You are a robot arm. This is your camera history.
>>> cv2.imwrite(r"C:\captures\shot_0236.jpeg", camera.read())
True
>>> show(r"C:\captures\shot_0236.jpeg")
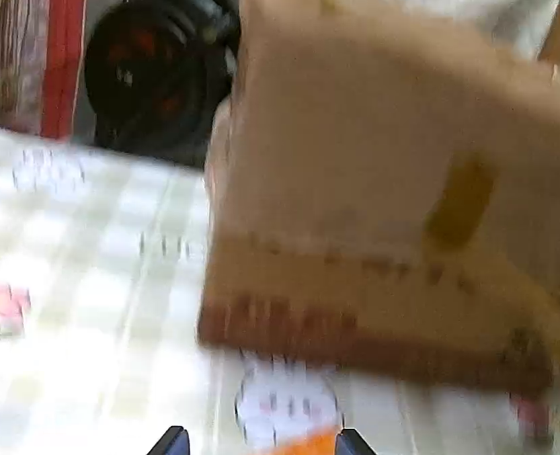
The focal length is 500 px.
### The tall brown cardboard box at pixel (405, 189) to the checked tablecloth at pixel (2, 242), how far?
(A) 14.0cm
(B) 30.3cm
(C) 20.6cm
(B)

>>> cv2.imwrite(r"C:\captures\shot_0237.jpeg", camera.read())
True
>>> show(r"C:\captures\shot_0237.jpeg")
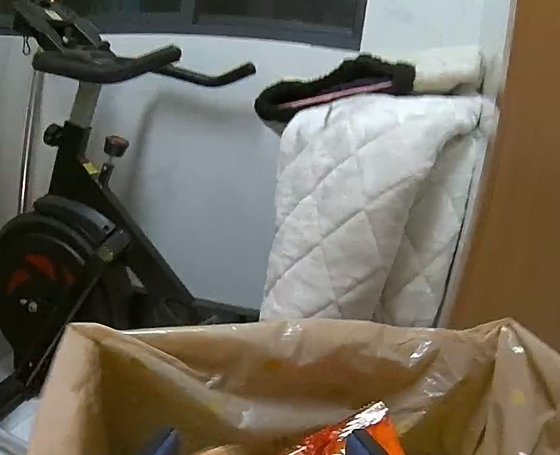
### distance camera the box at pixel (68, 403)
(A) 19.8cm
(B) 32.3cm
(A)

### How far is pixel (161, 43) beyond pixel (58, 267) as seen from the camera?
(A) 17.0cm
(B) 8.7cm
(A)

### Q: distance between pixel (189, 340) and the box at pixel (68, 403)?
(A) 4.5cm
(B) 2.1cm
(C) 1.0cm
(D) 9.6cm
(D)

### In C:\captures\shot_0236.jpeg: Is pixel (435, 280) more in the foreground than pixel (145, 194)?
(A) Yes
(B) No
(A)

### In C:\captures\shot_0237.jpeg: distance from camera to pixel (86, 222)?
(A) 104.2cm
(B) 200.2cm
(A)

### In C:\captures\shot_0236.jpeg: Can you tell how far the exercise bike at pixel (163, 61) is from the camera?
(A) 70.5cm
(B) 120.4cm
(B)

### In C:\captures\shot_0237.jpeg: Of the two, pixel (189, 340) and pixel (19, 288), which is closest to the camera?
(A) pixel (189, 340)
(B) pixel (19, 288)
(A)

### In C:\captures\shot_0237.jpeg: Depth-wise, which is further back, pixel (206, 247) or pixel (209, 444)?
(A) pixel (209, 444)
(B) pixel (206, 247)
(B)

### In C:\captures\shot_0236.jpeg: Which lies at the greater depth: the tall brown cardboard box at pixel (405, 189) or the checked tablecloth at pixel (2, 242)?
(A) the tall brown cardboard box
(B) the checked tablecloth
(B)

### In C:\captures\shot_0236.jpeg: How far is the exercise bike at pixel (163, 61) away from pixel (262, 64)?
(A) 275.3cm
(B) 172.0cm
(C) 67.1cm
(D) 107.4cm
(D)

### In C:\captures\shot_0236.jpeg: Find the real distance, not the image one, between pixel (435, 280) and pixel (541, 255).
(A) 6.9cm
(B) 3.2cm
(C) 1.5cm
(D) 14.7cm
(A)

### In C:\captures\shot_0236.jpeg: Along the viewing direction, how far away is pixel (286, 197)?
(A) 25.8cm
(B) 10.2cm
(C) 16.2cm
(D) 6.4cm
(A)

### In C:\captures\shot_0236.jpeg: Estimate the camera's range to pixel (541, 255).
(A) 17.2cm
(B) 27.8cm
(B)

